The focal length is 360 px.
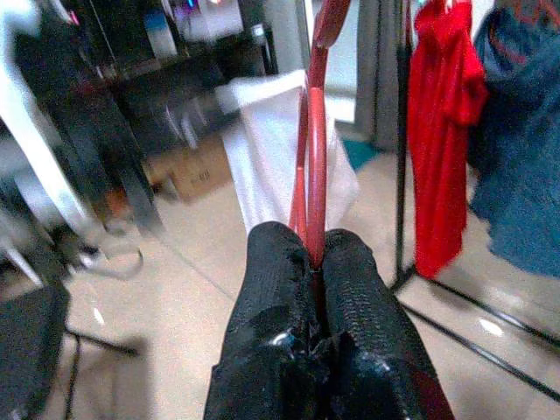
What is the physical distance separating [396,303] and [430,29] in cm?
67.3

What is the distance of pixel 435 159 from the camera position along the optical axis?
2.185 ft

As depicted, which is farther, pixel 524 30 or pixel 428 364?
pixel 524 30

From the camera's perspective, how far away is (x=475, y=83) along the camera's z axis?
533 mm

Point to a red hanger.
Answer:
(312, 148)

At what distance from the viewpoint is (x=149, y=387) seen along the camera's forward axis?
36.82 inches

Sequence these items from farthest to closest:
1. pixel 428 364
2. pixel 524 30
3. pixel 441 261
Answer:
pixel 441 261, pixel 524 30, pixel 428 364

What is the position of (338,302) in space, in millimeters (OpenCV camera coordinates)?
(11, 18, 68)

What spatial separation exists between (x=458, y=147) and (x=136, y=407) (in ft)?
3.154

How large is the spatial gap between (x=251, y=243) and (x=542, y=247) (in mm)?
555

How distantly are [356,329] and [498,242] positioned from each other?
58.4 centimetres

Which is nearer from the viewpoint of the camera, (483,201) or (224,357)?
(224,357)

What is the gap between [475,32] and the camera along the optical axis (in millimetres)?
595

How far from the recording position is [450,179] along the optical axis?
26.01 inches

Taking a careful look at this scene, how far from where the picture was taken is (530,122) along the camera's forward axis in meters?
0.522

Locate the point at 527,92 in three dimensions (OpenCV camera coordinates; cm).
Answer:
(35.1, -16.1, 50.2)

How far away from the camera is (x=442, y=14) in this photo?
57.1 centimetres

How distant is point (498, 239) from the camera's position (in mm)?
545
